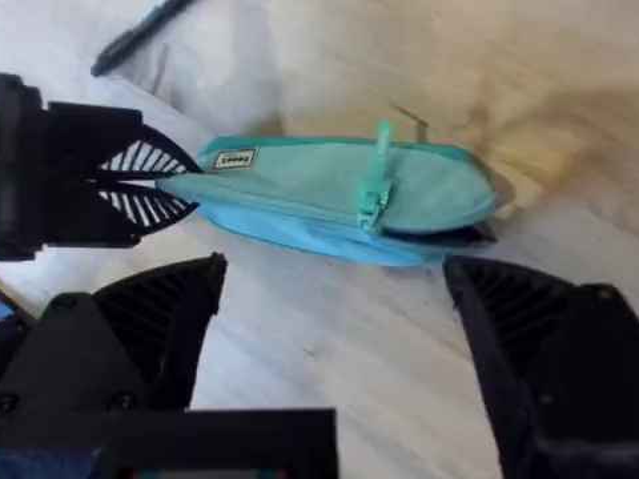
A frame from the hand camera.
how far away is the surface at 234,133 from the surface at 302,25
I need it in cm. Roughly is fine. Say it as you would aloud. Ten centimetres
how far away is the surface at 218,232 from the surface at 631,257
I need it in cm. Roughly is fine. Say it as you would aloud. Thirty-one centimetres
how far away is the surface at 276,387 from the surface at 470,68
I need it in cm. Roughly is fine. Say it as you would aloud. Thirty-one centimetres
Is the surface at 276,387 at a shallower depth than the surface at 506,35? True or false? False
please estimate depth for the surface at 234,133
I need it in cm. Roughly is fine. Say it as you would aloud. Forty-one centimetres
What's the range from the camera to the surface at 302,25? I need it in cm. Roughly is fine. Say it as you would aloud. Thirty-seven centimetres
